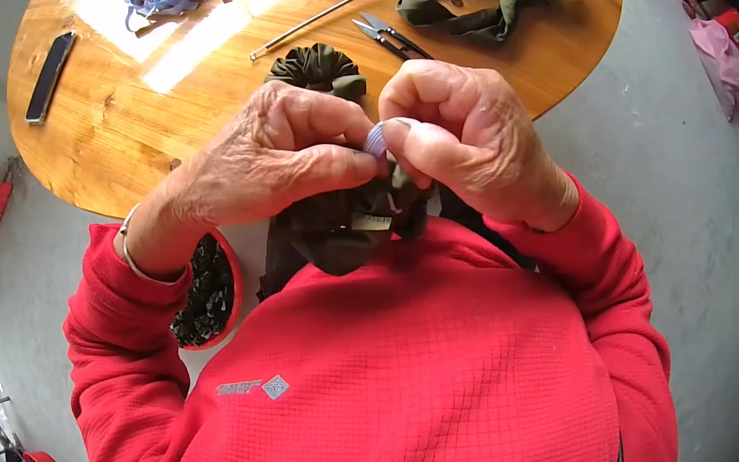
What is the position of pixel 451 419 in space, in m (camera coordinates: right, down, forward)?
(0.043, 0.094, 0.139)

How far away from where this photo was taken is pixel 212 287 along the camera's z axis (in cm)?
84.2

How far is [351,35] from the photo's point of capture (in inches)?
11.21

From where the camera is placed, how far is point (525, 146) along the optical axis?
13.4cm

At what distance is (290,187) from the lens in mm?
142

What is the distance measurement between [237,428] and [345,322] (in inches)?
3.80

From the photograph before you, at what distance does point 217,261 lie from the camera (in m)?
0.86

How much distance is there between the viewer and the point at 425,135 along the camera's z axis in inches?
5.44

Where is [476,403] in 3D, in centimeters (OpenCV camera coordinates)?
(5.8, 9.1, 14.7)

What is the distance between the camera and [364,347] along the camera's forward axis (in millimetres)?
184

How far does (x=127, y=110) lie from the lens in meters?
0.29

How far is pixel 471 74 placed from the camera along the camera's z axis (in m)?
0.13

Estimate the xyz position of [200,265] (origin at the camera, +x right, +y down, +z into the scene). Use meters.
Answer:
(-0.485, 0.106, 0.845)
